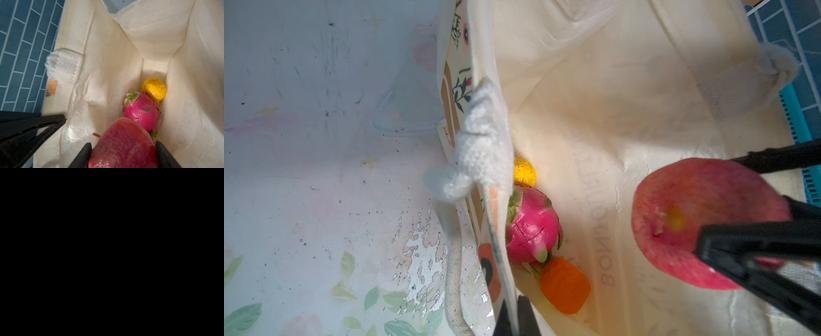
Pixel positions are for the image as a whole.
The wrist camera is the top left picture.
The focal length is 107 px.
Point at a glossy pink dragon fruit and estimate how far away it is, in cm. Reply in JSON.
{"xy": [142, 112], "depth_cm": 21.6}
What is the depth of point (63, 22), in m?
0.118
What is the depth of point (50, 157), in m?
0.158
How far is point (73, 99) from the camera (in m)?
0.160
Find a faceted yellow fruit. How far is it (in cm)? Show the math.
Pixel: (154, 88)
Edge pixels: (145, 80), (164, 96)
Size in pixels = √((164 - 145)² + (96 - 80)²) = 25 px
True size ≈ 5.5 cm
Distance = focal length · true size / size in pixels = 107 · 5.5 / 25 = 23.5 cm
